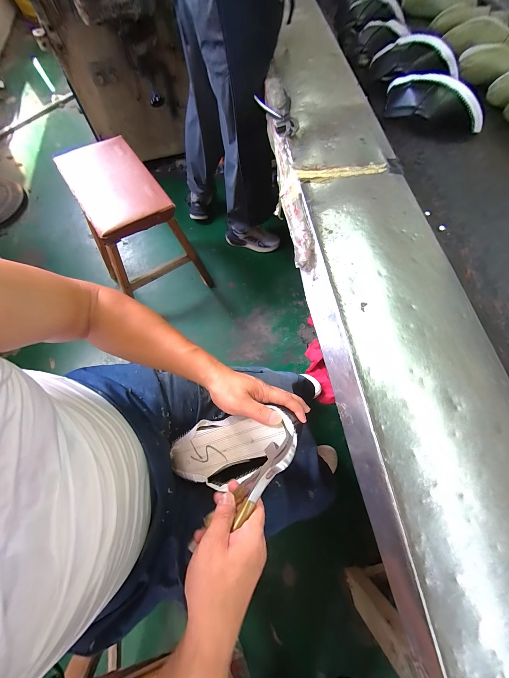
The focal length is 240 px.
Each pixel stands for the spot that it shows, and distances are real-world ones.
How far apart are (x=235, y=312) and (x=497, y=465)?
3.043 ft

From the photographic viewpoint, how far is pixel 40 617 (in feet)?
0.677

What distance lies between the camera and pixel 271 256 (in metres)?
1.207

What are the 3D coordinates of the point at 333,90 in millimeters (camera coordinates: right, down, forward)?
(185, -583, 563)

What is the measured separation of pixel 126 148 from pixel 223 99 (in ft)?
1.183

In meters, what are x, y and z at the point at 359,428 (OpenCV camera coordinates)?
(0.146, 0.124, 0.332)

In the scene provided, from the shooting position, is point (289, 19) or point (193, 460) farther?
point (289, 19)

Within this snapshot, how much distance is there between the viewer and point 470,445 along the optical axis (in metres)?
0.313

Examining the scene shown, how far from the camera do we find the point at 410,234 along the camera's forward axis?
43.4 cm

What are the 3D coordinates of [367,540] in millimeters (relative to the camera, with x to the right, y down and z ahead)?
(366, 654, 778)

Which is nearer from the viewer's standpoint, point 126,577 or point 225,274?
point 126,577

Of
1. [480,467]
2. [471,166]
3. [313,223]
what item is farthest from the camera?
[471,166]

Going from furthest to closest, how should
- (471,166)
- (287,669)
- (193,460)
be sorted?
(287,669) → (471,166) → (193,460)

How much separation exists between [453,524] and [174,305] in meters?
1.050

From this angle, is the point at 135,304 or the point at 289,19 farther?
the point at 289,19

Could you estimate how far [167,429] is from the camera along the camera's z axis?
0.430m

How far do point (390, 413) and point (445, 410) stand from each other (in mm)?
76

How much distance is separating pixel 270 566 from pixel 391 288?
3.047 feet

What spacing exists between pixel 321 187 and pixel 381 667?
1.265 metres

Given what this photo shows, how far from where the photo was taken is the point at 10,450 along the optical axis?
198mm

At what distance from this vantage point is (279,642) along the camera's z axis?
0.713 meters

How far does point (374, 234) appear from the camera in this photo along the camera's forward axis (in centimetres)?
43.4

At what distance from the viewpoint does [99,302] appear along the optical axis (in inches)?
13.15
